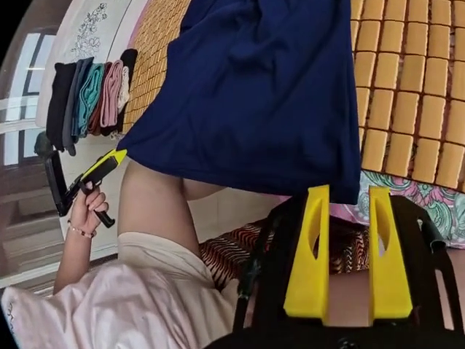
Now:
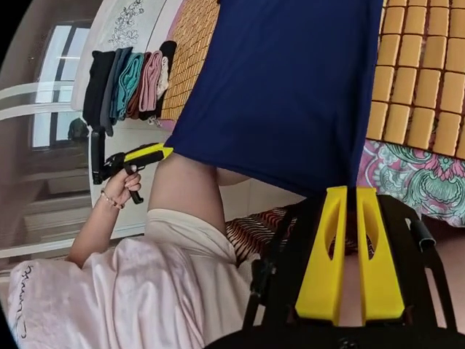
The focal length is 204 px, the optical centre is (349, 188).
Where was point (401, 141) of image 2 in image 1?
[379, 168]
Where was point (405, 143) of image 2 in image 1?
[383, 170]
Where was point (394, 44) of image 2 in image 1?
[369, 63]
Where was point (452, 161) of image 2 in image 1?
[431, 187]
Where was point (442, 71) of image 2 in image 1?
[420, 93]
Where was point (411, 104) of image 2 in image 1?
[388, 129]
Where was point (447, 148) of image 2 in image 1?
[427, 174]
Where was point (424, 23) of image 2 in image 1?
[401, 40]
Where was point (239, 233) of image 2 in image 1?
[214, 256]
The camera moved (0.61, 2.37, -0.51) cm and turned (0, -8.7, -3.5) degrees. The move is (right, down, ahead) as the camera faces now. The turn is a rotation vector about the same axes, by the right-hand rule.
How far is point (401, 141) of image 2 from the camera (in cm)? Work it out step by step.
Same point in image 1: (379, 168)
Lens distortion: small
With the camera's turn undone = (379, 168) rotated by (0, 8.7, 3.5) degrees = (413, 170)
Shift in y = 170 - 141 = 29 px
Pixels from centre = 170 - 188 = -18 px
Depth = (focal length · move down - pixels from centre · move ahead) / shift = (204 · 2.37 - (-18) · (-0.51)) / 29 = (483.48 - 9.18) / 29 = 474.3 / 29 = 16.4 cm
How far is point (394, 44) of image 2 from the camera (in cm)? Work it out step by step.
Same point in image 1: (369, 63)
Lens distortion: too large to triangulate
Estimated depth ≈ 14.7 cm
